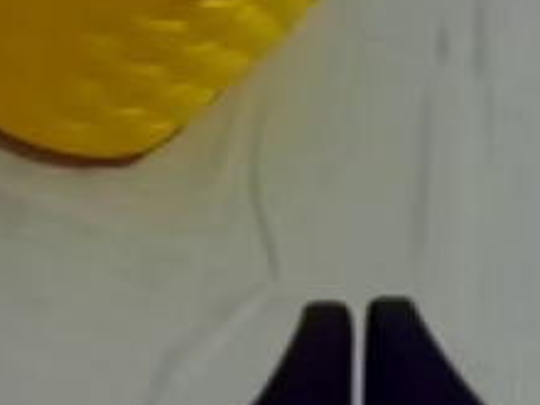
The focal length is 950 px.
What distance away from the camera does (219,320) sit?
14.09 inches

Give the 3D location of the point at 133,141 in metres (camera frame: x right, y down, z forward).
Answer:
(-0.055, -0.025, 0.383)

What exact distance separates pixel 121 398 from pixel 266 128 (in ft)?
0.545

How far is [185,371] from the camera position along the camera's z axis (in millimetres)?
336

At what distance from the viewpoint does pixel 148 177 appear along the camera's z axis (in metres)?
0.402

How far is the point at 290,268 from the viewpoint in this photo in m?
0.385

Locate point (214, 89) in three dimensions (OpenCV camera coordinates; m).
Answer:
(-0.022, -0.046, 0.384)

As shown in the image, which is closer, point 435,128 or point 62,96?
point 62,96

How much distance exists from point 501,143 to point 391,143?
0.211ft

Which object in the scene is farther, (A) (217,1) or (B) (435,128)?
(B) (435,128)

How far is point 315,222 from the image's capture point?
408 mm

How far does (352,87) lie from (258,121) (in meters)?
0.062

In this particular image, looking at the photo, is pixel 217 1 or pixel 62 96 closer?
pixel 217 1

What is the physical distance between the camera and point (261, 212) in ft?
1.325

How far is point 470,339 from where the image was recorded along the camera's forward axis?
38.1 cm

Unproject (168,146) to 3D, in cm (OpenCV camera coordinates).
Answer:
(-4.5, -2.5, 41.9)

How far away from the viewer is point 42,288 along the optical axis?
13.68 inches

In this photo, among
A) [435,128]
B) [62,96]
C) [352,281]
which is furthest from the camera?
[435,128]

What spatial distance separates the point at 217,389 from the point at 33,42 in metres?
0.141

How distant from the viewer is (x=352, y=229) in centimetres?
41.0

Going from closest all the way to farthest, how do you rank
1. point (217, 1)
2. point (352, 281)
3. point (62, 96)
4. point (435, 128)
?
point (217, 1) < point (62, 96) < point (352, 281) < point (435, 128)

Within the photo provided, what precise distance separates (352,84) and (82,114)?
17.0 centimetres

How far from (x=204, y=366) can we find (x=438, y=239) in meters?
0.132
